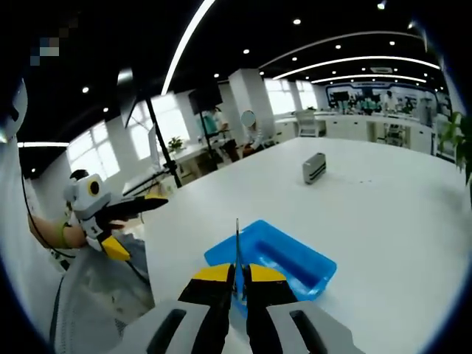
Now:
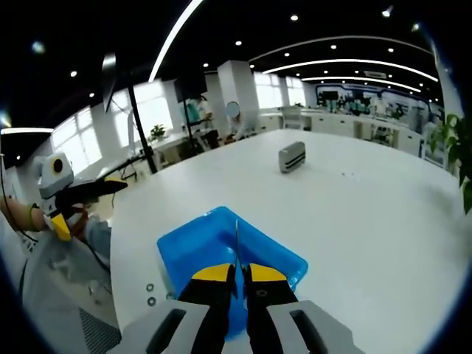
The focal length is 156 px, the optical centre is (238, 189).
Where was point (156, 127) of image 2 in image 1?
[173, 139]
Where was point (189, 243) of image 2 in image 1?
[232, 254]
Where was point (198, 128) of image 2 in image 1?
[216, 139]
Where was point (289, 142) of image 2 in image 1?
[310, 154]
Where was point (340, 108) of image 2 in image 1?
[352, 108]
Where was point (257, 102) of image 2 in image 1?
[270, 108]
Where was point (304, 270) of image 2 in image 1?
[332, 271]
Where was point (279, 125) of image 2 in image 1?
[294, 131]
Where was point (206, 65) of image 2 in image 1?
[216, 75]
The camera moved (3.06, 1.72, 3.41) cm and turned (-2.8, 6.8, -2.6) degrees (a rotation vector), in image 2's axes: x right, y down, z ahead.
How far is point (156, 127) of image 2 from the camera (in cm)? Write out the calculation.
In image 1: (173, 139)
Lens distortion: too large to triangulate
Estimated depth ≈ 264.3 cm
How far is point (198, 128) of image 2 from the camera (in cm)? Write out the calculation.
In image 1: (216, 139)
Lens distortion: small
Without the rotation = (216, 139) rotated by (2.8, -6.8, 2.6) degrees = (199, 128)
Shift in x = 199 - 198 = 1 px, too small to triangulate
Estimated depth ≈ 214.2 cm
